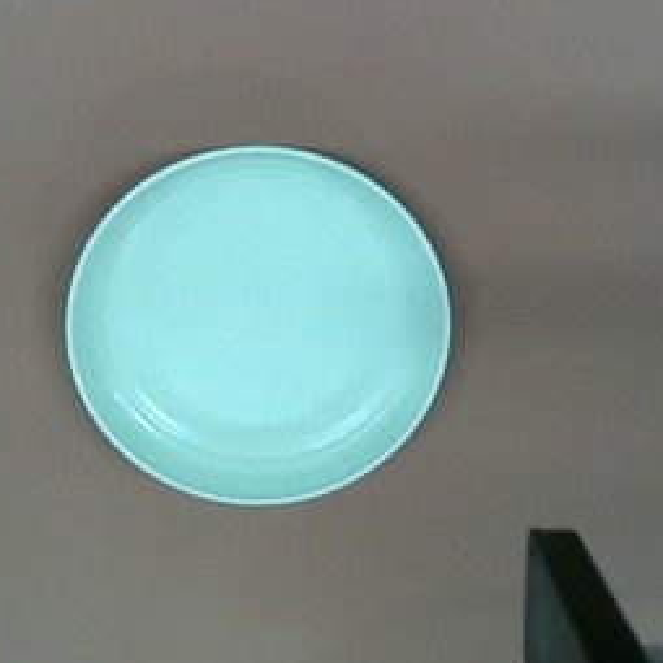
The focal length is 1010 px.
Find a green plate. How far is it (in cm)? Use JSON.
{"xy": [258, 323], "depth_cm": 54.3}
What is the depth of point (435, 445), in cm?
56.7
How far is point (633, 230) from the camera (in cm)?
53.9
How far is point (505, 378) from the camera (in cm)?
55.8
